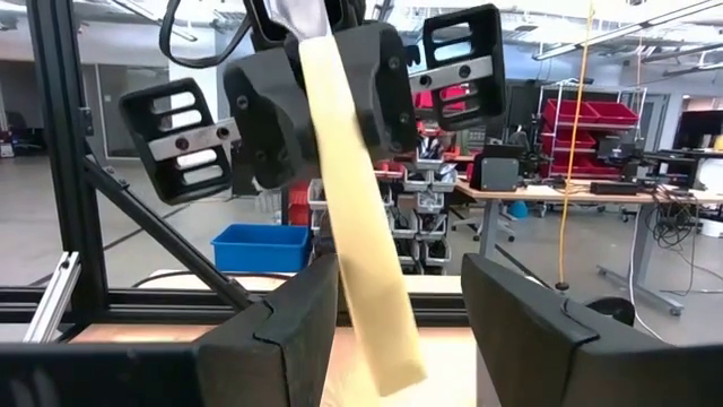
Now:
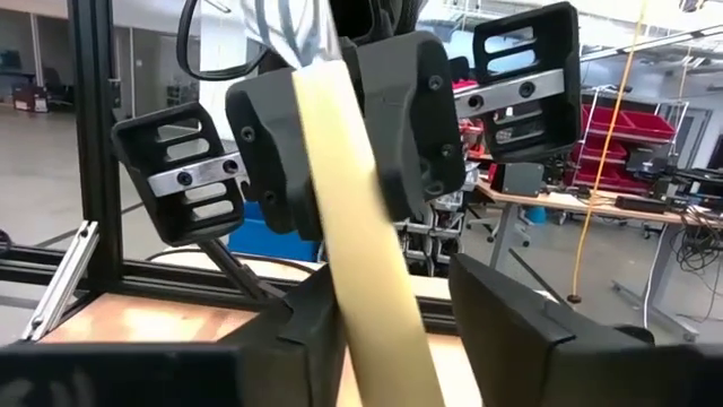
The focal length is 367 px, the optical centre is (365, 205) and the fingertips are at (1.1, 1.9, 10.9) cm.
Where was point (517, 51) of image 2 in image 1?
[457, 42]
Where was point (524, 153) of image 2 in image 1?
[465, 123]
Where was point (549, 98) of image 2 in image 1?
[482, 80]
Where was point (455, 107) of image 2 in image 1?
[410, 85]
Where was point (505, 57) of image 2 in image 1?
[448, 46]
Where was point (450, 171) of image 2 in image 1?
[406, 135]
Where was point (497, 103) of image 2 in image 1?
[442, 82]
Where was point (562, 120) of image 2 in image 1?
[493, 97]
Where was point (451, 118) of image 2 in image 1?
[406, 96]
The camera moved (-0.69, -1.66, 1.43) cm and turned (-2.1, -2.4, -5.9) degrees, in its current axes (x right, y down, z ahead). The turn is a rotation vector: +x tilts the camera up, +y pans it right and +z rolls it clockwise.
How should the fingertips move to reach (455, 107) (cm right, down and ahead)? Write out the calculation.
Match in image 1: (410, 85)
Lens distortion: small
With the camera's turn undone = (410, 85) rotated by (2.1, 2.4, 5.9) degrees = (439, 75)
Parallax in y = 75 - 107 = -32 px
Pixels from centre = 75 - 205 = -130 px
Depth = (focal length · move down - pixels from centre · move ahead) / parallax = (367 · (-1.66) - (-130) · 1.43) / (-32) = (-609.22 - (-185.9)) / (-32) = -423.32 / (-32) = 13.2 cm
Right of the camera = (x - centre x) · depth / focal length = (455 - 365) · 13.2 / 367 = 3.2 cm
Down from the camera = (y - centre y) · depth / focal length = (107 - 205) · 13.2 / 367 = -3.5 cm
Offset = (right, down, depth) - fingertips = (3.2, -3.5, 13.2) - (1.1, 1.9, 10.9) = (2.1, -5.4, 2.3) cm
Between the fingers? no
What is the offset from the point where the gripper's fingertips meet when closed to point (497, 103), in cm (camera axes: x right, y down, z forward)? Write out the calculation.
Match in image 1: (442, 82)
Lens distortion: small
With the camera's turn undone = (442, 82) rotated by (2.1, 2.4, 5.9) degrees = (473, 75)
Parallax in y = 75 - 103 = -28 px
Pixels from centre = 75 - 205 = -130 px
Depth = (focal length · move down - pixels from centre · move ahead) / parallax = (367 · (-1.66) - (-130) · 1.43) / (-28) = (-609.22 - (-185.9)) / (-28) = -423.32 / (-28) = 15.1 cm
Right of the camera = (x - centre x) · depth / focal length = (497 - 365) · 15.1 / 367 = 5.4 cm
Down from the camera = (y - centre y) · depth / focal length = (103 - 205) · 15.1 / 367 = -4.2 cm
Offset = (right, down, depth) - fingertips = (5.4, -4.2, 15.1) - (1.1, 1.9, 10.9) = (4.3, -6.1, 4.2) cm
Between the fingers? no
